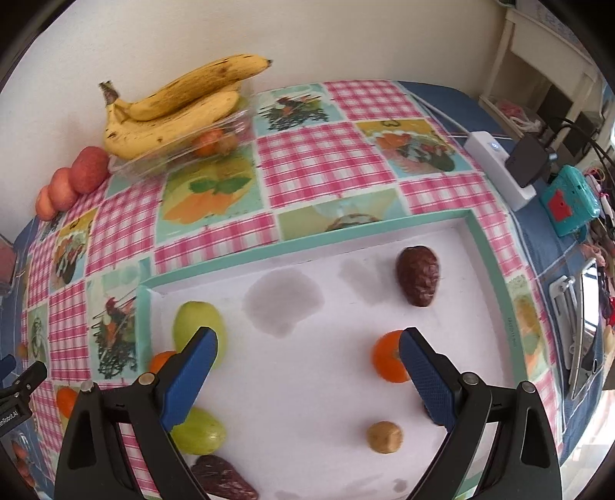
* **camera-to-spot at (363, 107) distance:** 10.7 in
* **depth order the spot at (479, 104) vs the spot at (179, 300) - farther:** the spot at (479, 104)
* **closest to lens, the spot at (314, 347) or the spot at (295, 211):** the spot at (314, 347)
